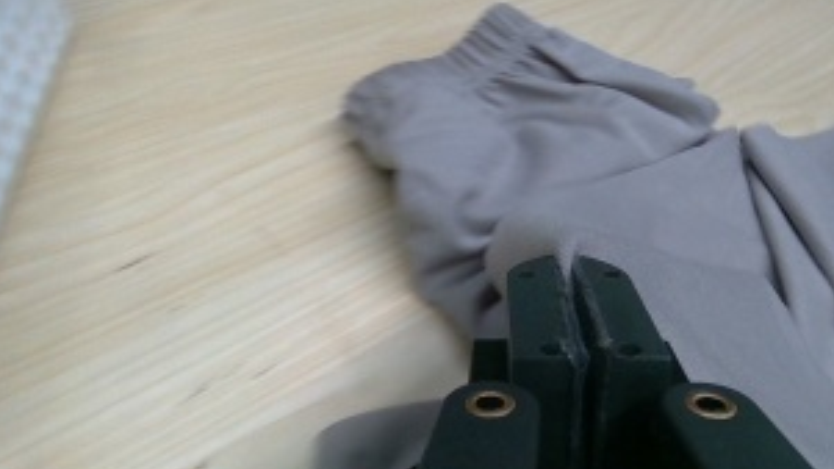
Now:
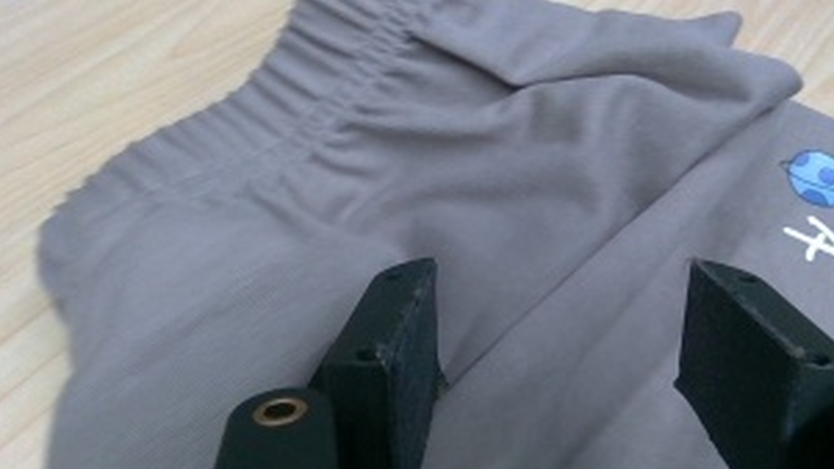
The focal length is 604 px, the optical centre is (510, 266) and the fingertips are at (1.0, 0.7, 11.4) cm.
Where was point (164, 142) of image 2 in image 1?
[404, 67]
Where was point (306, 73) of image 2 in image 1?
[477, 53]
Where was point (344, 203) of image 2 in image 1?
[487, 114]
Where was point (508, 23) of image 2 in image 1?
[578, 53]
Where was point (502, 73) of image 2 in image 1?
[573, 72]
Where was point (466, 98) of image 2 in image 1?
[555, 79]
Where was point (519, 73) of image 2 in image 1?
[581, 75]
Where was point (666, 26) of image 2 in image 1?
[657, 75]
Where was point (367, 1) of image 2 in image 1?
[513, 27]
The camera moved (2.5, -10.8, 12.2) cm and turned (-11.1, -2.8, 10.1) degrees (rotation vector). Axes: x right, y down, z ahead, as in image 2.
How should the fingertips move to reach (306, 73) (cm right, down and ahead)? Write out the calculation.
In image 1: (477, 53)
Lens distortion: small
With the camera's turn undone = (477, 53) rotated by (11.1, 2.8, -10.1) degrees = (454, -81)
Disparity in y = -81 - 73 = -154 px
Pixels from centre = -81 - 266 = -347 px
Depth = (focal length · move down - pixels from centre · move ahead) / disparity = (604 · (-10.8) - (-347) · 12.2) / (-154) = (-6523.2 - (-4233.4)) / (-154) = -2289.8 / (-154) = 14.9 cm
Right of the camera = (x - centre x) · depth / focal length = (306 - 510) · 14.9 / 604 = -5.0 cm
Down from the camera = (y - centre y) · depth / focal length = (73 - 266) · 14.9 / 604 = -4.8 cm
Offset = (right, down, depth) - fingertips = (-5.0, -4.8, 14.9) - (1.0, 0.7, 11.4) = (-6.0, -5.5, 3.5) cm
If I closed now, would that point be between the fingertips? no
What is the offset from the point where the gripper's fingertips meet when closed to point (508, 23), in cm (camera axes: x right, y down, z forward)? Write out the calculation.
In image 1: (578, 53)
Lens distortion: small
With the camera's turn undone = (578, 53) rotated by (11.1, 2.8, -10.1) degrees = (563, -104)
Disparity in y = -104 - 23 = -127 px
Pixels from centre = -104 - 266 = -370 px
Depth = (focal length · move down - pixels from centre · move ahead) / disparity = (604 · (-10.8) - (-370) · 12.2) / (-127) = (-6523.2 - (-4514)) / (-127) = -2009.2 / (-127) = 15.8 cm
Right of the camera = (x - centre x) · depth / focal length = (508 - 510) · 15.8 / 604 = -0.1 cm
Down from the camera = (y - centre y) · depth / focal length = (23 - 266) · 15.8 / 604 = -6.4 cm
Offset = (right, down, depth) - fingertips = (-0.1, -6.4, 15.8) - (1.0, 0.7, 11.4) = (-1.1, -7.1, 4.4) cm
If I closed now, would that point be between the fingertips? no
